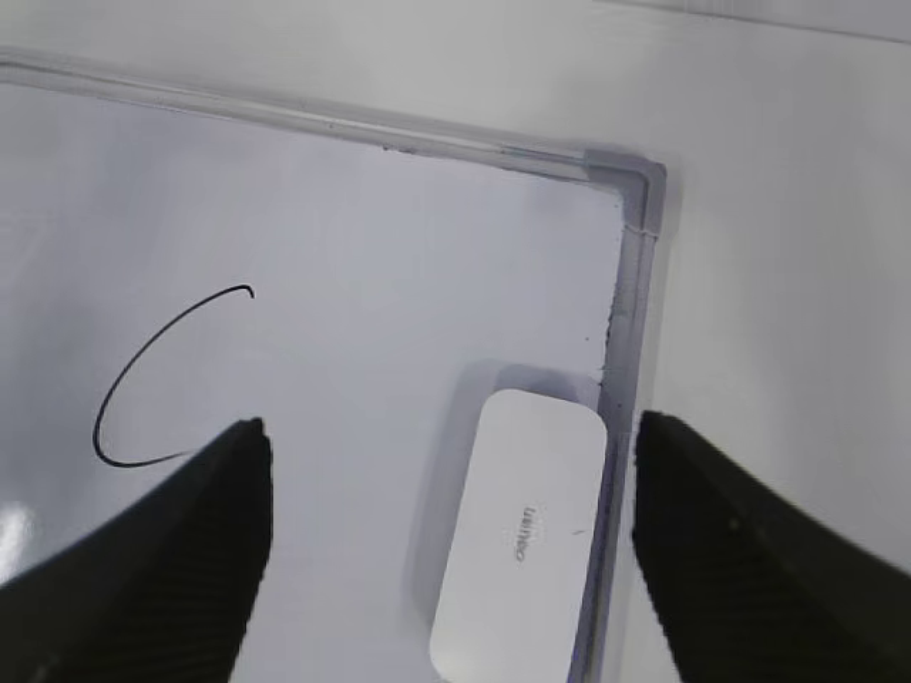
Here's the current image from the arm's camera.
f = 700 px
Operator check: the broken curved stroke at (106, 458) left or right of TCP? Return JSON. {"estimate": "left"}
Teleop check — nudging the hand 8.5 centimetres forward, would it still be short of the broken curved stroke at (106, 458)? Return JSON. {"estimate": true}
